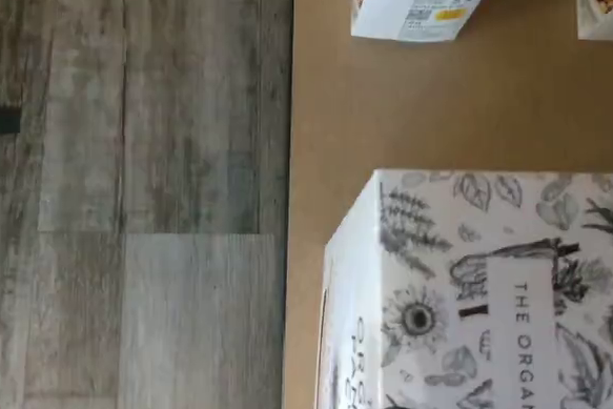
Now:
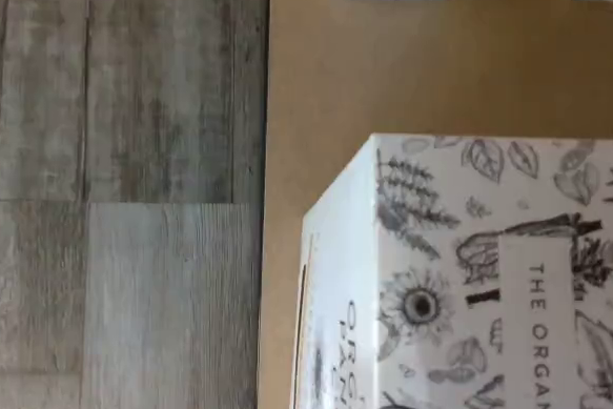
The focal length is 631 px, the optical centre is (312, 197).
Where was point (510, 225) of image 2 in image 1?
[497, 248]
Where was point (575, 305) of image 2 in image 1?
[556, 318]
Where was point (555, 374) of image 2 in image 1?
[537, 379]
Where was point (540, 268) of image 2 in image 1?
[524, 286]
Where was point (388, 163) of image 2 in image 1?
[389, 195]
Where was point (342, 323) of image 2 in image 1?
[353, 337]
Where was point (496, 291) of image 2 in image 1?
[485, 306]
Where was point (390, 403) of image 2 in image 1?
[392, 404]
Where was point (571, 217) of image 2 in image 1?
[552, 241]
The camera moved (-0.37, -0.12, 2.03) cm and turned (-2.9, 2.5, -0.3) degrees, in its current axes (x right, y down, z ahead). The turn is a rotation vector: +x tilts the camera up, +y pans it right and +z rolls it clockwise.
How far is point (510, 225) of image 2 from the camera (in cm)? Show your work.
Same point in image 1: (497, 248)
Lens distortion: small
With the camera's turn undone = (497, 248) rotated by (2.9, -2.5, 0.3) degrees = (467, 216)
Shift in x = 467 - 510 = -43 px
Pixels from centre = 467 - 312 = 155 px
Depth = (focal length * move right - pixels from centre * move ahead) / shift = (631 * (-0.37) - 155 * 2.03) / (-43) = (-233.47 - 314.65) / (-43) = -548.12 / (-43) = 12.7 cm
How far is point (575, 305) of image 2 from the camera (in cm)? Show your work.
Same point in image 1: (556, 318)
Lens distortion: small
With the camera's turn undone = (556, 318) rotated by (2.9, -2.5, 0.3) degrees = (522, 285)
Shift in x = 522 - 575 = -53 px
Pixels from centre = 522 - 312 = 210 px
Depth = (focal length * move right - pixels from centre * move ahead) / shift = (631 * (-0.37) - 210 * 2.03) / (-53) = (-233.47 - 426.3) / (-53) = -659.77 / (-53) = 12.4 cm
